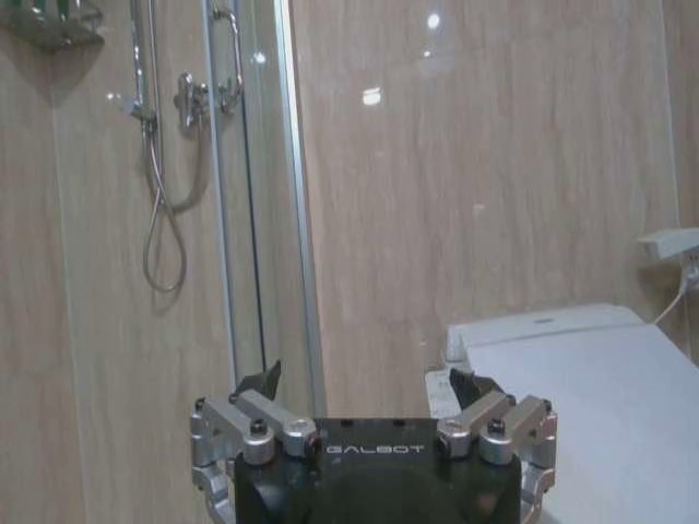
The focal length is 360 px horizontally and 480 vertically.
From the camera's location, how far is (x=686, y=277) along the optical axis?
898 mm

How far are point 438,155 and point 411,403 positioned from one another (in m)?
0.55

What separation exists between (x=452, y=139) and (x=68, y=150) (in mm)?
1222

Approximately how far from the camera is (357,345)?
1031 millimetres

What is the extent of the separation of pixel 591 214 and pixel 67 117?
1618 mm

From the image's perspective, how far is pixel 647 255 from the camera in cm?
92.3

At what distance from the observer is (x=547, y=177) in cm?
98.2

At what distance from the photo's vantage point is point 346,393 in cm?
102.3

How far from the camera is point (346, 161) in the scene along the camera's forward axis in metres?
1.07

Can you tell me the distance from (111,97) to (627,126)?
1538 mm

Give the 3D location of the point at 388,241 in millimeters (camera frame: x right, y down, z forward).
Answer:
(107, -60, 1046)

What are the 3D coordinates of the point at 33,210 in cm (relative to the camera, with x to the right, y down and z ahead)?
(-93.2, -12.9, 102.8)

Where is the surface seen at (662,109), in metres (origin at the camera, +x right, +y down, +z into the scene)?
(0.840, -0.323, 0.940)

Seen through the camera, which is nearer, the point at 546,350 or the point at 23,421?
the point at 546,350

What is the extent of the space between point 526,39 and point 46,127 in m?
1.47

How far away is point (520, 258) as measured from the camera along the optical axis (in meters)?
0.98

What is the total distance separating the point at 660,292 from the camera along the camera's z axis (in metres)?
0.91

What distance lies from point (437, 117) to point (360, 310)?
1.594 feet

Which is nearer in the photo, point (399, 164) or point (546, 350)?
point (546, 350)

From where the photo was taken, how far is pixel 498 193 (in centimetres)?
100.5

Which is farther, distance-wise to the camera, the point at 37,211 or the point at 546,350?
the point at 37,211
